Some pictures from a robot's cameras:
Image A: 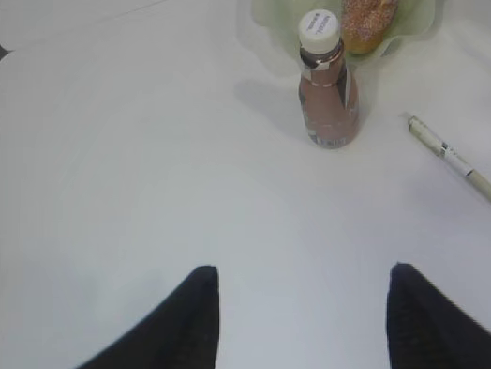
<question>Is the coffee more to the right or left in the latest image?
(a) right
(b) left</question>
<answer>a</answer>
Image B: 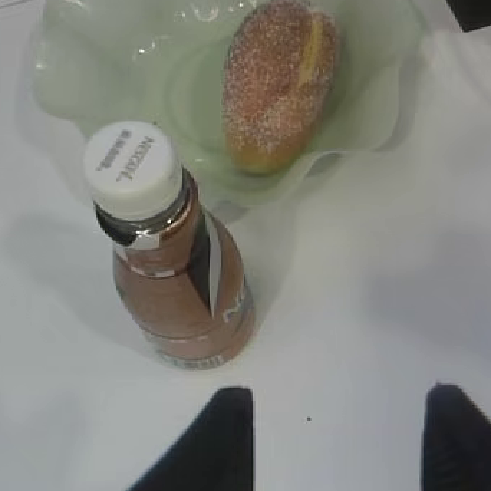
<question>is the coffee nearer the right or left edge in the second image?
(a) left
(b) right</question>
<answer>a</answer>
